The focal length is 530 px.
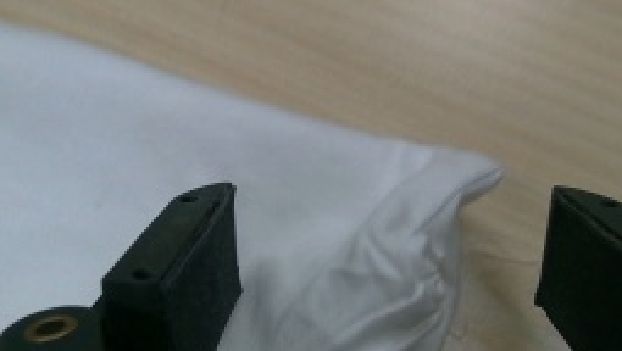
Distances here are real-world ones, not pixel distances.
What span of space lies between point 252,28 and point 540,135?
8.4 cm

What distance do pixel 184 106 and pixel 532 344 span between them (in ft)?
0.320

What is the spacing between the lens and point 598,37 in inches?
5.99

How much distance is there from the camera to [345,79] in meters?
0.144

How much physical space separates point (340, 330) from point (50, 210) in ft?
0.234

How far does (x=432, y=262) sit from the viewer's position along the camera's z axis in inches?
4.28

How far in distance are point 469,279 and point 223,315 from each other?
0.059 meters

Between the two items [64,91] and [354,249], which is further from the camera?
[64,91]

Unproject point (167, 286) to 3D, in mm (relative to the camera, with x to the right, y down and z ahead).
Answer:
(-17, 14, 65)

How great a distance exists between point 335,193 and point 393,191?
0.043 ft

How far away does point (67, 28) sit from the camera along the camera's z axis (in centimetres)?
15.1

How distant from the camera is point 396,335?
0.097 m

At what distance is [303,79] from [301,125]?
0.68 inches

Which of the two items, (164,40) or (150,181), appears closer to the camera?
(150,181)

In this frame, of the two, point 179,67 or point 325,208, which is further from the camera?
point 179,67

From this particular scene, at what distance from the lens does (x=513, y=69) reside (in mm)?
146

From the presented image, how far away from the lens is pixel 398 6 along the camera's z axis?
15.7 cm

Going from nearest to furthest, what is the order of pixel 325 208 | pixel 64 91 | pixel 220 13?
pixel 325 208 → pixel 64 91 → pixel 220 13

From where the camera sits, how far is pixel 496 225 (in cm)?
12.4

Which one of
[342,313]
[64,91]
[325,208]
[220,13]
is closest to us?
[342,313]

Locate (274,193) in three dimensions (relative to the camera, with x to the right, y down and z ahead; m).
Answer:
(-0.008, 0.004, 0.124)

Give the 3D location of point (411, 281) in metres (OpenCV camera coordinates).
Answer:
(0.018, 0.019, 0.094)

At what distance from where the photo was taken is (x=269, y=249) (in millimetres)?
102
